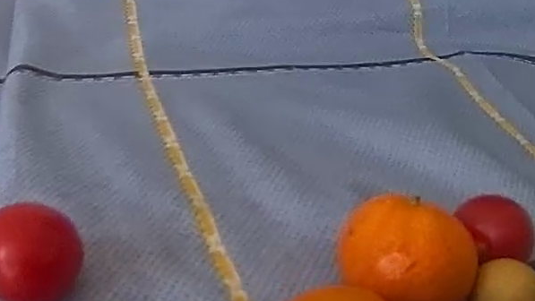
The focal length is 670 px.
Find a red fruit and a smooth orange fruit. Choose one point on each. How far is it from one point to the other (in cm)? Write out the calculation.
Red fruit: pixel (27, 252), depth ≈ 15.5 cm
Smooth orange fruit: pixel (401, 247), depth ≈ 17.4 cm
Difference across the image ≈ 9.5 cm
Depth difference = 17.4 − 15.5 = 1.9 cm
Distance = √(difference across the image² + depth difference²) = √(9.5² + 1.9²) = 9.7 cm
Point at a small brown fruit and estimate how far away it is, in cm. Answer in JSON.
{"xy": [505, 300], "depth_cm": 18.1}
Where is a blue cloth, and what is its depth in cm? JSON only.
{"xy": [301, 90], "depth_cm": 30.0}
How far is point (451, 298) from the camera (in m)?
0.177
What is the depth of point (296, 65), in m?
0.322
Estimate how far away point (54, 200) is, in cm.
20.4
